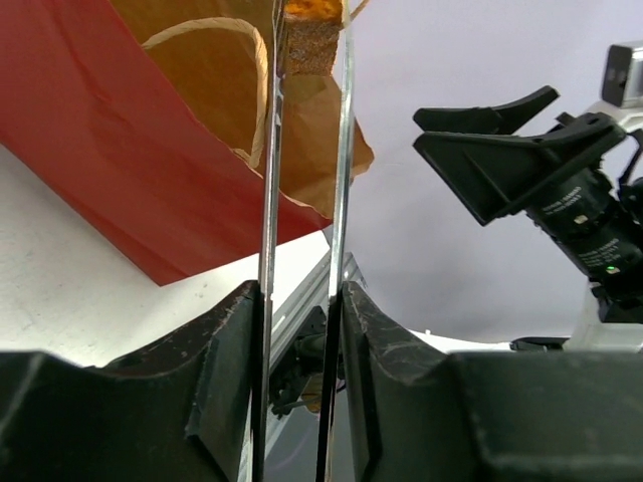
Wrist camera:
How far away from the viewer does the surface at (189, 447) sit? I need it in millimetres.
Close to 69 millimetres.
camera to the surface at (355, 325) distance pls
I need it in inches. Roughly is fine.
That's 4 inches.
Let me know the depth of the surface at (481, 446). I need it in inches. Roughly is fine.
About 1 inch from the camera.
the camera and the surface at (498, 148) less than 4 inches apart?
nope
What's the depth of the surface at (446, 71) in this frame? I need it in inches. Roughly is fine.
The surface at (446, 71) sits about 26 inches away.
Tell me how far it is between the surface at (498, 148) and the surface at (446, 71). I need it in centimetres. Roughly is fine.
It comes to 45 centimetres.
